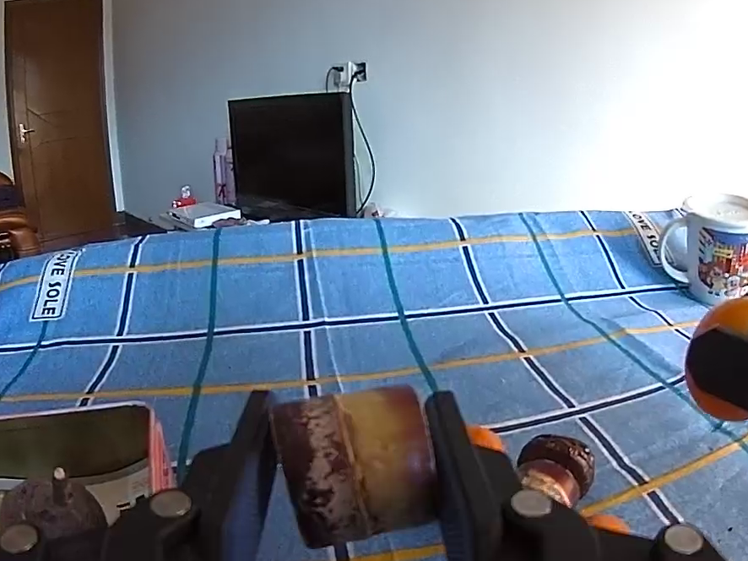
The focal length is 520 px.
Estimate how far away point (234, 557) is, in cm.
7.1
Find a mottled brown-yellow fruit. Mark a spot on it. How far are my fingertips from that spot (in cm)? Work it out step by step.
Where the fingertips would meet: pixel (350, 410), depth ≈ 13.1 cm
Mottled brown-yellow fruit: pixel (356, 471), depth ≈ 9.2 cm
Forward = object depth - fingertip depth = 9.2 - 13.1 = -3.9 cm
Right of the fingertips ≈ 0.1 cm
Down from the fingertips ≈ 0.2 cm
Total distance = sqrt(forward^2 + right^2 + down^2) = sqrt((-3.9)^2 + 0.1^2 + 0.2^2) = 3.9 cm
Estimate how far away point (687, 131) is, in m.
1.01
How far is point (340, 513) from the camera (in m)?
0.09
